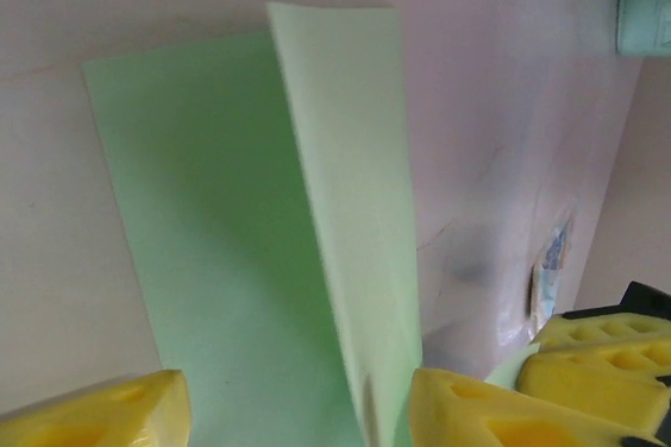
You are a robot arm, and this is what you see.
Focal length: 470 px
<question>Find the gripper-frame vertical offset from the pointing axis to the thin light-green paper sheet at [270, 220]. I need it in millimeters. Roughly is fine.</question>
<answer>20 mm up</answer>
<question>How far does the TCP still need to travel forward to reach the level of the thin light-green paper sheet in millimeters? Roughly is fine.</question>
<answer>about 38 mm</answer>
<question>Looking at the image, how far left or right of the fingertips is the thin light-green paper sheet in millimeters? Roughly is fine.</question>
<answer>7 mm left</answer>
